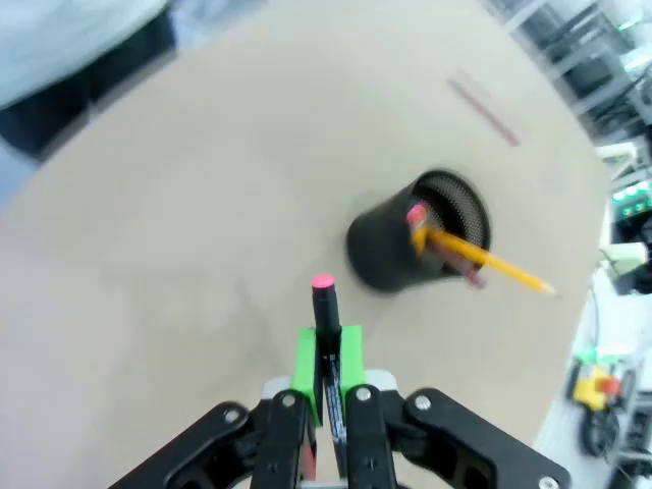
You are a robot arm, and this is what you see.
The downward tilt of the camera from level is 65 degrees.
